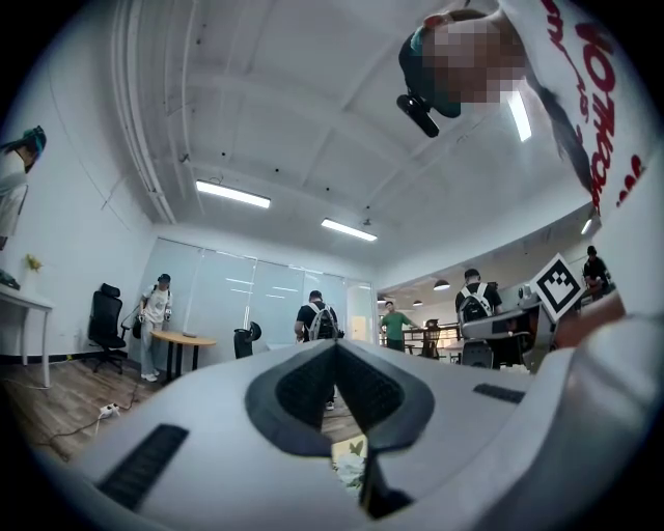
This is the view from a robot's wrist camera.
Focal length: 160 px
- camera to pixel (217,339) distance pls
(in cm) Roughly is fine.
= 221
- camera to pixel (291,323) distance pls
(in cm) Roughly is fine.
= 295
- camera to pixel (459,247) distance pls
(in cm) Roughly is fine.
= 261
- camera to pixel (370,198) distance pls
(in cm) Roughly is fine.
= 322
- camera to pixel (331,242) distance pls
(in cm) Roughly is fine.
= 412
- camera to pixel (339,155) distance pls
(in cm) Roughly is fine.
= 237
- distance from camera to pixel (375,275) (cm)? Roughly is fine.
= 452
